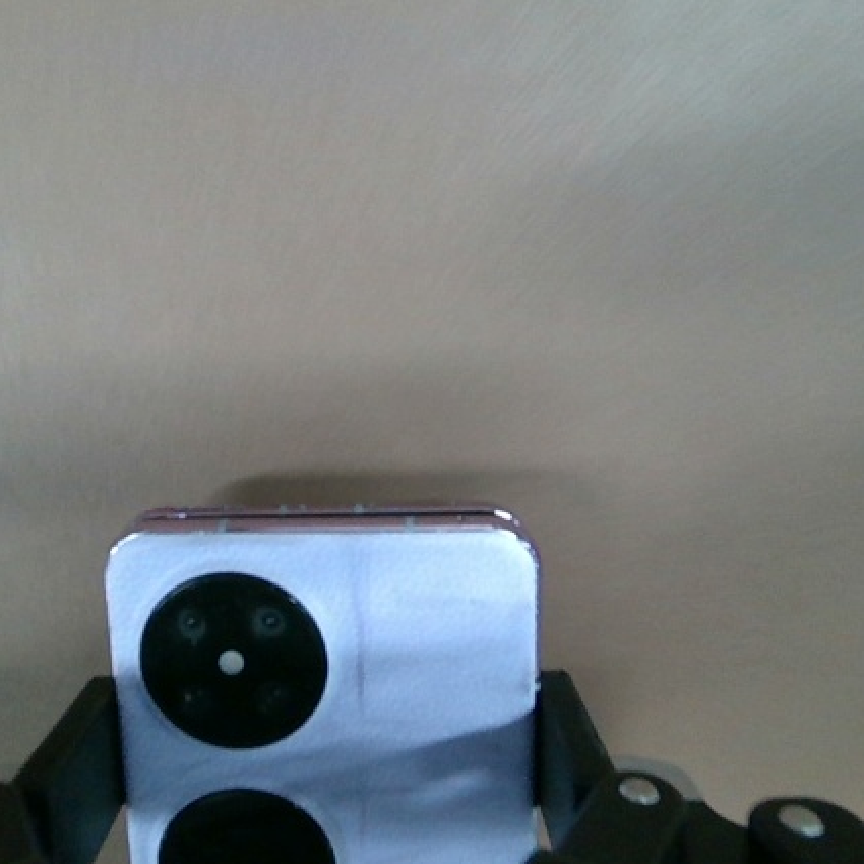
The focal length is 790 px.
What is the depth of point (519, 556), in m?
0.13
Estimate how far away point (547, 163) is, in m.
0.14
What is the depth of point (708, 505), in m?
0.15
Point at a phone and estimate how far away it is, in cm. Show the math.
Location: (326, 669)
Opposite edges: (118, 700), (533, 700)
Apparent span = 533 - 118 = 415 px
Actual span ≈ 6.9 cm
Distance = focal length · actual span / apparent span = 790 · 6.9 / 415 = 13.1 cm
